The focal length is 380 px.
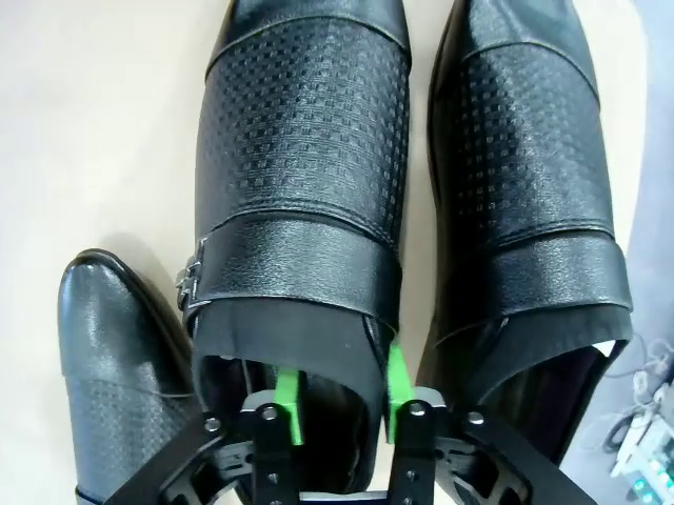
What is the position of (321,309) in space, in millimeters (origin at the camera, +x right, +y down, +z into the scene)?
(-4, 13, 102)

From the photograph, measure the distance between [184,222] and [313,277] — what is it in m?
0.112

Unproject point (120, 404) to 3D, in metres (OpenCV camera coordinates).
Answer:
(-0.113, 0.075, 0.169)

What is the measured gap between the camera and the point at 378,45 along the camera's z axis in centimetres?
12.4

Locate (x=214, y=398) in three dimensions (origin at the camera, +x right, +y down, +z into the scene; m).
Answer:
(-0.042, 0.047, 0.121)

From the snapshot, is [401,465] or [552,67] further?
[552,67]

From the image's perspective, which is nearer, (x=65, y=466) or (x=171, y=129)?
(x=171, y=129)

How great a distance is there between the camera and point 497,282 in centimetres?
11.8

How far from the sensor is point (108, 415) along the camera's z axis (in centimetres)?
16.6

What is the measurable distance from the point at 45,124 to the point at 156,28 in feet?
0.282

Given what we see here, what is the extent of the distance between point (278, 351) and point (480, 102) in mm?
113

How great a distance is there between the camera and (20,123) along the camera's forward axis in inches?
6.35

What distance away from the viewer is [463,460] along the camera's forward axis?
0.293 ft

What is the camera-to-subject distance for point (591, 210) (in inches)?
4.39

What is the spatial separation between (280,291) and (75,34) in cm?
19.1

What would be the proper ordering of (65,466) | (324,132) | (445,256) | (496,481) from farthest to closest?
(65,466), (445,256), (324,132), (496,481)

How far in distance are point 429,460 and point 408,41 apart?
5.73 inches

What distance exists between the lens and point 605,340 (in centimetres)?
9.7

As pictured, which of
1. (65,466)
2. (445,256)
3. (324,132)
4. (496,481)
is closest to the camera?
(496,481)

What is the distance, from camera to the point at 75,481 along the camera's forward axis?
0.865ft

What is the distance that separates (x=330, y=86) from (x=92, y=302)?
0.491 feet

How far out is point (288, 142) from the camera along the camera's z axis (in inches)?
4.37

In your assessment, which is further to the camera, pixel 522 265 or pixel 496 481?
pixel 522 265
